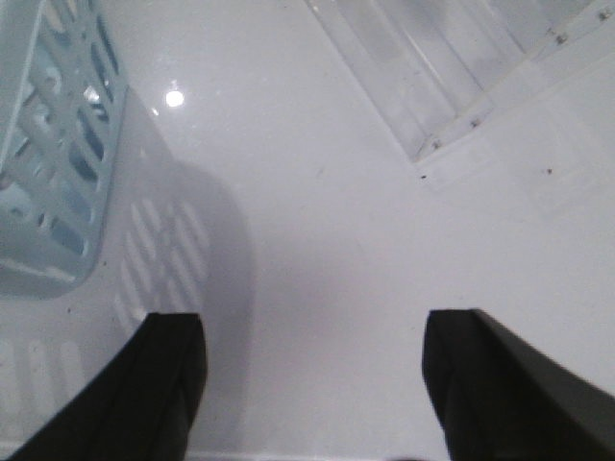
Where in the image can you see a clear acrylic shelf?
(452, 77)

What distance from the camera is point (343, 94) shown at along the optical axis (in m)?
0.35

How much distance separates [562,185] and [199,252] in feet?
0.83

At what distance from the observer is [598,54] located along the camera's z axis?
36.6 centimetres

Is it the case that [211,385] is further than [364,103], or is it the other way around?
[364,103]

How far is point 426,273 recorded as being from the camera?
12.20 inches

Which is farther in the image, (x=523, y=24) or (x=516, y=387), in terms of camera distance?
(x=523, y=24)

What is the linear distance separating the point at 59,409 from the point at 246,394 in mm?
108

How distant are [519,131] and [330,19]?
16.4cm

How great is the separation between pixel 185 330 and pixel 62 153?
16.3 cm

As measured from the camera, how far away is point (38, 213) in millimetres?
214

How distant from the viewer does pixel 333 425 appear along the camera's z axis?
280 millimetres

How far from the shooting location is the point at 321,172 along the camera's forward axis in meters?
0.33

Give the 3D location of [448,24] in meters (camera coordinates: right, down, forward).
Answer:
(0.111, -0.151, 0.369)

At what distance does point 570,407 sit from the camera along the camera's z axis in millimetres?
74

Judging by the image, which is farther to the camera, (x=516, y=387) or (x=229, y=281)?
(x=229, y=281)

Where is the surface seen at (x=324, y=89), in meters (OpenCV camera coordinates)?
(0.015, -0.095, 0.348)

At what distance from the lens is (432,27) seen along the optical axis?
1.205ft
